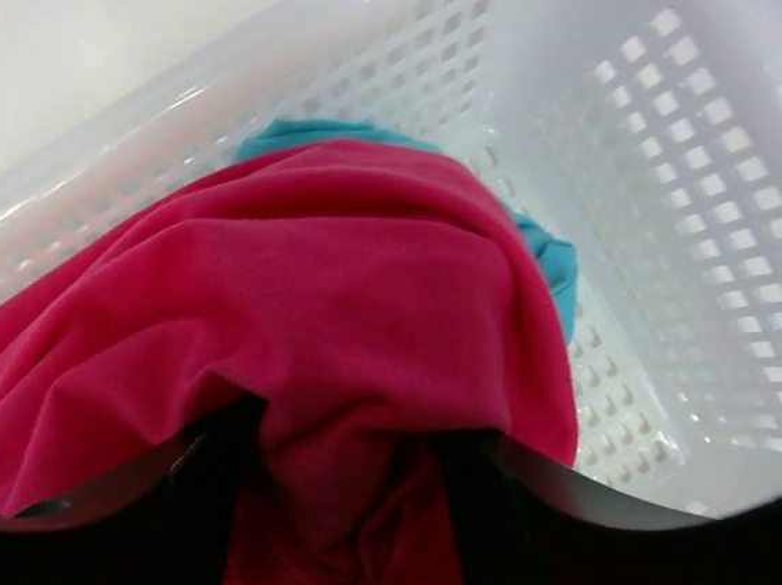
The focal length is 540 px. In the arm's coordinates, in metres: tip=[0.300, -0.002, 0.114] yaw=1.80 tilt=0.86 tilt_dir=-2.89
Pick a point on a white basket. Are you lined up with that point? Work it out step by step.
White basket: pixel (620, 118)
Spot straight below the gripper: (338, 408)
Gap right in the image ≈ 0.102 m
Gap up in the image ≈ 0.097 m
Image right, in the arm's axes = (cos(yaw), sin(yaw)) = (cos(1.80), sin(1.80)) = (-0.227, 0.974)
Image up, in the arm's axes = (-sin(yaw), cos(yaw)) = (-0.974, -0.227)
Move = gap right · image right + gap up · image up = 0.102 · (-0.227, 0.974) + 0.097 · (-0.974, -0.227) = (-0.118, 0.077) m
Goal = tip + move = (0.300, -0.002) + (-0.118, 0.077) = (0.182, 0.075) m
Length of the move = √((-0.118)² + 0.077²) = 0.141 m
Lined up (within 0.02 m)? 0.141 ≥ 0.02, so no
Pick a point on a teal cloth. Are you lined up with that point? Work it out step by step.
Teal cloth: pixel (298, 137)
Spot straight below the gripper: (338, 408)
Gap right in the image ≈ -0.012 m
Gap up in the image ≈ 0.081 m
Image right, in the arm's axes = (cos(yaw), sin(yaw)) = (cos(1.80), sin(1.80)) = (-0.227, 0.974)
Image up, in the arm's axes = (-sin(yaw), cos(yaw)) = (-0.974, -0.227)
Move = gap right · image right + gap up · image up = -0.012 · (-0.227, 0.974) + 0.081 · (-0.974, -0.227) = (-0.076, -0.030) m
Goal = tip + move = (0.300, -0.002) + (-0.076, -0.030) = (0.224, -0.032) m
Length of the move = √((-0.076)² + (-0.030)²) = 0.082 m
Lined up (within 0.02 m)? 0.082 ≥ 0.02, so no
